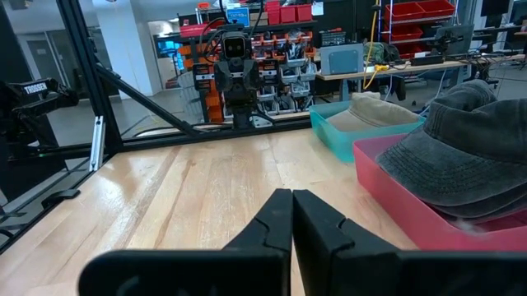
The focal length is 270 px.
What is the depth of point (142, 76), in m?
4.176
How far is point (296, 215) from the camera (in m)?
0.089
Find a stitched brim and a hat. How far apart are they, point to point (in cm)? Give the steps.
Stitched brim: at (453, 178), depth ≈ 30.1 cm
Hat: at (456, 161), depth ≈ 30.3 cm
Difference across the image ≈ 1.9 cm
Depth difference = 30.3 - 30.1 = 0.2 cm
Straight-line distance = √(difference across the image² + depth difference²) = √(1.9² + 0.2²) = 1.9 cm
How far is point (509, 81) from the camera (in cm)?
349.1
